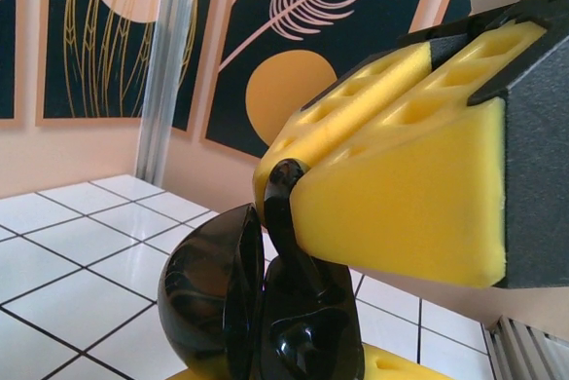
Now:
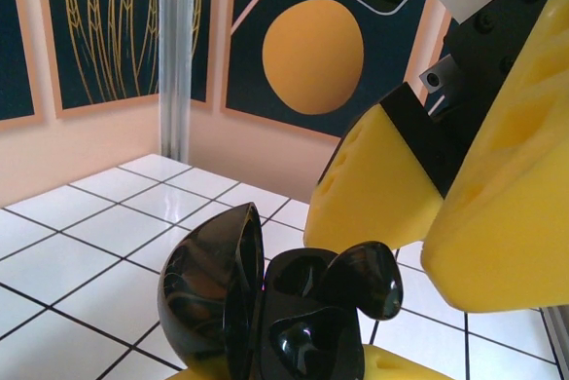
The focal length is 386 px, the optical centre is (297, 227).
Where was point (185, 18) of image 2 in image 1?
[176, 52]
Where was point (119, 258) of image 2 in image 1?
[79, 267]
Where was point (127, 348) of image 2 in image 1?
[77, 353]
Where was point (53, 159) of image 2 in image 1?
[24, 165]
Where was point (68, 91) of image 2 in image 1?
[52, 101]
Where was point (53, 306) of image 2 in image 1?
[3, 306]
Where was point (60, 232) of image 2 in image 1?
[21, 236]
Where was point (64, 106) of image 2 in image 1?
[45, 115]
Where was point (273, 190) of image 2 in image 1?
hidden
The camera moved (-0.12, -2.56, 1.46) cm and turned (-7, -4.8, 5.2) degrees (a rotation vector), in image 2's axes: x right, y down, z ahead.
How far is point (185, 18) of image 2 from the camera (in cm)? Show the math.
In image 1: (176, 52)
Lens distortion: small
Without the rotation = (176, 52) rotated by (7, 4.8, -5.2) degrees = (186, 8)
Parallax in y = 8 - 18 = -10 px
Pixels from centre = 8 - 227 = -219 px
Depth = (focal length × move down - pixels from centre × move ahead) / parallax = (386 × (-2.56) - (-219) × 1.46) / (-10) = (-988.16 - (-319.74)) / (-10) = -668.42 / (-10) = 66.8 cm
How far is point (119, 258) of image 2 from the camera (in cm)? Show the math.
In image 1: (79, 267)
Lens distortion: small
Without the rotation = (79, 267) rotated by (7, 4.8, -5.2) degrees = (123, 236)
Parallax in y = 236 - 258 = -22 px
Pixels from centre = 236 - 227 = 9 px
Depth = (focal length × move down - pixels from centre × move ahead) / parallax = (386 × (-2.56) - 9 × 1.46) / (-22) = (-988.16 - 13.14) / (-22) = -1001.3 / (-22) = 45.5 cm
